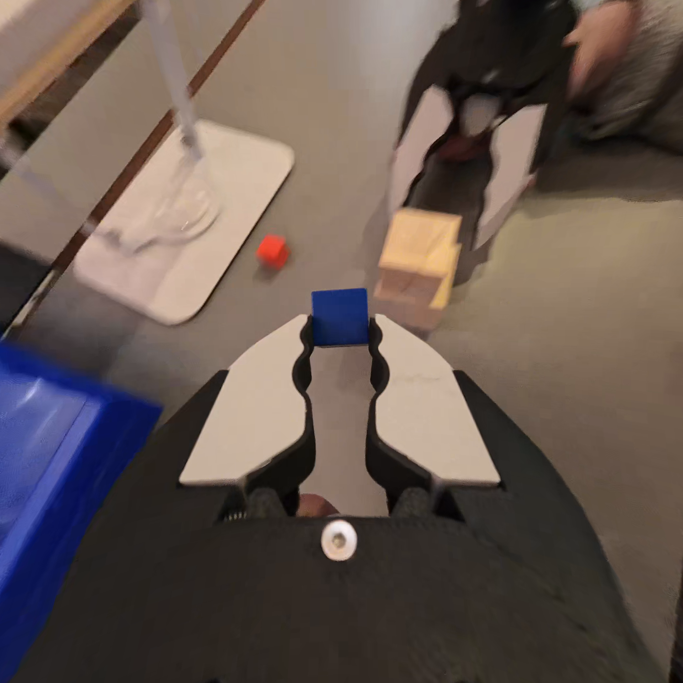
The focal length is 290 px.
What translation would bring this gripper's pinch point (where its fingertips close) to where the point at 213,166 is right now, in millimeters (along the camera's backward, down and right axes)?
(-183, -189, -146)

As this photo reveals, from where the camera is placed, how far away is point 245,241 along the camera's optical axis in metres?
0.296

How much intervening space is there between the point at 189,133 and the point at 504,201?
0.318 m

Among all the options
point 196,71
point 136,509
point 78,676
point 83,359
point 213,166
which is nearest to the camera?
point 78,676

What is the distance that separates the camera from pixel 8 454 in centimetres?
23.4

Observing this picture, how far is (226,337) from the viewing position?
0.268 meters

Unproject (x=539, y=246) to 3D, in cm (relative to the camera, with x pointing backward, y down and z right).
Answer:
(-25.9, -8.6, 17.9)

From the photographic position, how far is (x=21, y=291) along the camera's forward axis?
0.309 m

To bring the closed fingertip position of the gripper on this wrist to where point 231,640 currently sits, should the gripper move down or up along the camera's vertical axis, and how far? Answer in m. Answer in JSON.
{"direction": "down", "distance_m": 0.051}

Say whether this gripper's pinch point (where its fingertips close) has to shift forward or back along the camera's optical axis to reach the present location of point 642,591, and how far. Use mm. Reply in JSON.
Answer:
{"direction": "forward", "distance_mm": 41}

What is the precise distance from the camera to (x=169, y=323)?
278mm

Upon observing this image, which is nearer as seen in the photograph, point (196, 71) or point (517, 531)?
point (517, 531)

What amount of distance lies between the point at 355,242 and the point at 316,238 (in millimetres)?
40

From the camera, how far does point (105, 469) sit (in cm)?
19.3

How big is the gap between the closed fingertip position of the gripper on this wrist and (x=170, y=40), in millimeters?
275

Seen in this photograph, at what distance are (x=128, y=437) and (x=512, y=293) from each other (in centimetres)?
32.3

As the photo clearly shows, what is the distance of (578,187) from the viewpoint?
0.271 metres

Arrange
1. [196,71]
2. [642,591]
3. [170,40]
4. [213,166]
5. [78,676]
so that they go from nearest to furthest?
[78,676] → [642,591] → [170,40] → [213,166] → [196,71]

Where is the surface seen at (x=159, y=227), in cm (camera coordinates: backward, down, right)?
(-30.3, -12.0, -19.3)

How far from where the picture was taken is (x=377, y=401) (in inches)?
3.20

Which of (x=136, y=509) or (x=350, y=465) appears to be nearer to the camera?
(x=136, y=509)

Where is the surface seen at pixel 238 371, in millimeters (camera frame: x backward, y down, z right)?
(-92, 10, -33)

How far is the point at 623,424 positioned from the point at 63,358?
48.6 cm

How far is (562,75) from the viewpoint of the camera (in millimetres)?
183

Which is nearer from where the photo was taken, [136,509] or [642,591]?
[136,509]

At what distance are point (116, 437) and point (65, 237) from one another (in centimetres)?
27.7

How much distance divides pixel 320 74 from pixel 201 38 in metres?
0.201
